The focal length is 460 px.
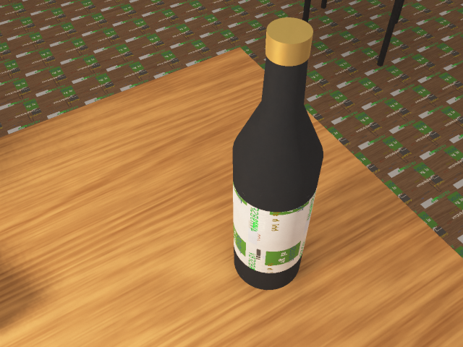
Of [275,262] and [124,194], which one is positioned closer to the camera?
[275,262]

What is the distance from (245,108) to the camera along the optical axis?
0.691m

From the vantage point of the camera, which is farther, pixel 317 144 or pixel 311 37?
pixel 317 144

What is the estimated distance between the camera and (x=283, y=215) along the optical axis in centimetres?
39.3

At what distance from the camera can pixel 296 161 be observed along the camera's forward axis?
0.354 meters

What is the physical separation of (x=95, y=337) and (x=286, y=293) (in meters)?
0.206

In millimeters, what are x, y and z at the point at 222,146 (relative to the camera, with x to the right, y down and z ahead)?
(-13, -38, 642)

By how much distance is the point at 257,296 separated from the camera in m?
0.501

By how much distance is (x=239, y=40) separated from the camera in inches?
89.97

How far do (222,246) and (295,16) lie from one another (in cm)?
210.8

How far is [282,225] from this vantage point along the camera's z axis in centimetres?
40.5

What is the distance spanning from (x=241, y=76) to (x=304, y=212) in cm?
38.7

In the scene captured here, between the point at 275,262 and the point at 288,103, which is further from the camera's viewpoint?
the point at 275,262

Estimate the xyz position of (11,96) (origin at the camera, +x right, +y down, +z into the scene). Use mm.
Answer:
(-971, -341, 2032)

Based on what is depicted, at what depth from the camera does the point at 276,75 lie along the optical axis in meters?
0.309

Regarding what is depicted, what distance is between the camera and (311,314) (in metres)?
0.487

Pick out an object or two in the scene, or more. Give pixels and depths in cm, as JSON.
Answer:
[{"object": "bottle", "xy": [276, 165], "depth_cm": 35.3}]

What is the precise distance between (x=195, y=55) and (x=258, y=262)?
1.879 metres
